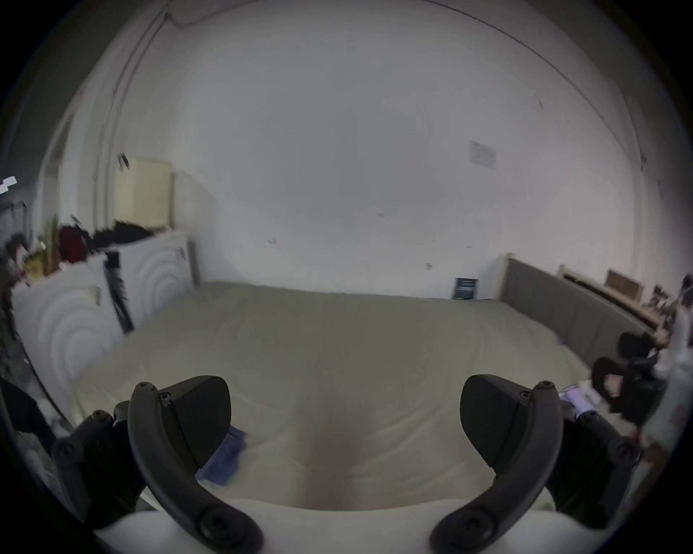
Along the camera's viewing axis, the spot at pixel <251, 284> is 135.6 cm out.
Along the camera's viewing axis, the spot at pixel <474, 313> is 92.2 cm out.
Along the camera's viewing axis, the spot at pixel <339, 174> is 110.4 cm out.
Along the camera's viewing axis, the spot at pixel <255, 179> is 116.0 cm out.
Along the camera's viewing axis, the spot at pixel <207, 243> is 132.5 cm out.
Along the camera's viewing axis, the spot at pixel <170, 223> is 103.2 cm out.
